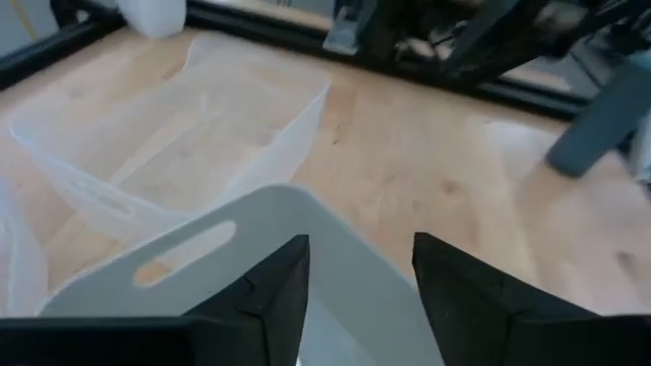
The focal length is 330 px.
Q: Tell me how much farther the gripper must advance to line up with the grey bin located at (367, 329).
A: The forward offset of the grey bin located at (367, 329) from the gripper's fingertips along the tool axis is 2.4 in.
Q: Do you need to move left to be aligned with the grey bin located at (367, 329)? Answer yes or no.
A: no
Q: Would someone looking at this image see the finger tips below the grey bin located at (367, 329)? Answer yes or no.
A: No.
